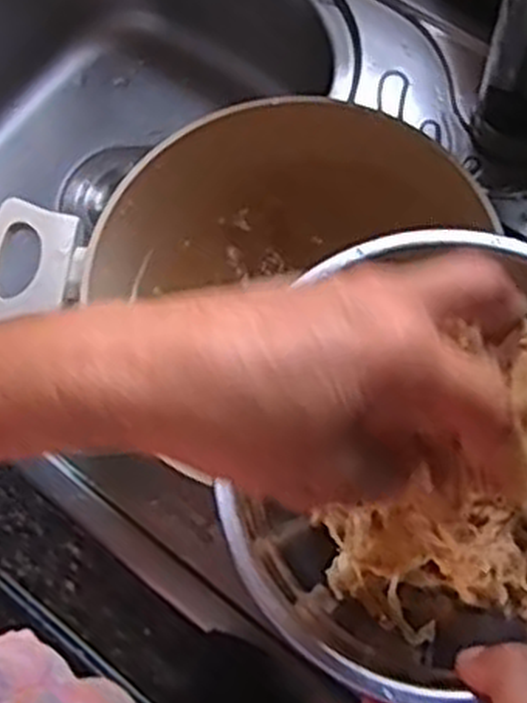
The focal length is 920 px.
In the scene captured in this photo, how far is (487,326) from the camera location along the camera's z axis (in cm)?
29.8

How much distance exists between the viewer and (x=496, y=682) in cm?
31.6

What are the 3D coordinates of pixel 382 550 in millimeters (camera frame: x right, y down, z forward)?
(48, 77, 379)

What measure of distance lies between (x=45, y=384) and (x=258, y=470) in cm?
6.4

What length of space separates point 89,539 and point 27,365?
294 millimetres

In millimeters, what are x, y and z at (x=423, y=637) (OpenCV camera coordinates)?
(63, 109, 373)

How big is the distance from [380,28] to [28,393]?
0.474 meters

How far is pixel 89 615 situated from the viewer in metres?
0.523

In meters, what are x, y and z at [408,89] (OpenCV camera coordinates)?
(0.101, -0.182, 0.617)

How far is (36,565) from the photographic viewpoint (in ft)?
1.743

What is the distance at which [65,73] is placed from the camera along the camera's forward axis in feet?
2.666

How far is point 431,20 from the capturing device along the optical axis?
637 mm

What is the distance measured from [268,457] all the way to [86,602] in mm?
300

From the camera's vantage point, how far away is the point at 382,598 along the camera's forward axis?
1.261ft

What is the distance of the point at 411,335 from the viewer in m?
0.260

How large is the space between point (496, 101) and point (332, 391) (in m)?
0.369

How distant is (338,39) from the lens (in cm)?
64.5
